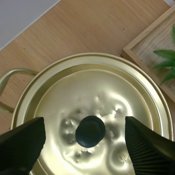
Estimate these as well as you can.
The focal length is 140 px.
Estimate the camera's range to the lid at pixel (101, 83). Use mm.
157 mm

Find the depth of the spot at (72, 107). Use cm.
15.5 cm

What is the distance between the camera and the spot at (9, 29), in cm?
25.9 cm

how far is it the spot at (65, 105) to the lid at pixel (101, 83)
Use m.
0.046 m

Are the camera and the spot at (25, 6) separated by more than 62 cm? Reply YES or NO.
NO

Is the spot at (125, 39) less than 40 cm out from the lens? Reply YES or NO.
YES

